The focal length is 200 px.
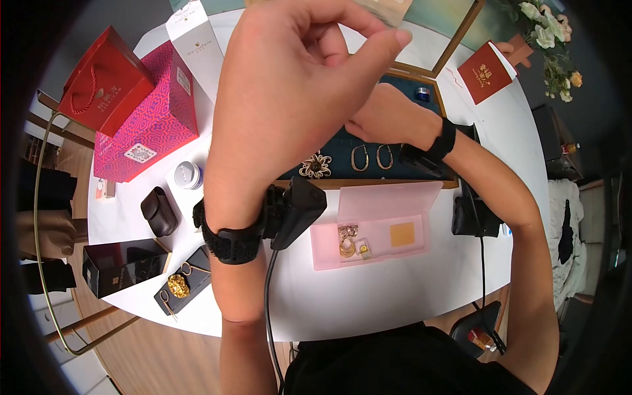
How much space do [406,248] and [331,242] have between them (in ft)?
0.464

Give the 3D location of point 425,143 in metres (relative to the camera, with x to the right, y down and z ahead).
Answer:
(0.124, -0.075, 0.223)

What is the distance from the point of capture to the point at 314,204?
152 mm

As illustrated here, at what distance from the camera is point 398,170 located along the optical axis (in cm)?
33.0

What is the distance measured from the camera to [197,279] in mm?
262

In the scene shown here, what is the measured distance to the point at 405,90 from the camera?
1.156 ft

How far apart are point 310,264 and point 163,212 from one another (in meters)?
0.264

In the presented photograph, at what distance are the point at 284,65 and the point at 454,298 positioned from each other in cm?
48.4

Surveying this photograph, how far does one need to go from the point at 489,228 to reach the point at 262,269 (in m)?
0.468

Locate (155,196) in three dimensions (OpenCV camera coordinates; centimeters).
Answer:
(-28.7, -1.2, 25.0)

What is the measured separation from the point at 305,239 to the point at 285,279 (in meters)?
0.076

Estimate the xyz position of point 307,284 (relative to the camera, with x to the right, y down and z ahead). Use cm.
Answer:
(-3.1, 13.3, 31.5)

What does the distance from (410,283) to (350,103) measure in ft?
1.151

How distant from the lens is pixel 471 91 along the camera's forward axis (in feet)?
1.286

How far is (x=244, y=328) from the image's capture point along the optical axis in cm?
20.5

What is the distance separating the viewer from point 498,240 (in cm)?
35.7

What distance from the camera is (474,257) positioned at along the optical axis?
36.0 centimetres

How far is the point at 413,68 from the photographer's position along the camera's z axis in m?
0.337
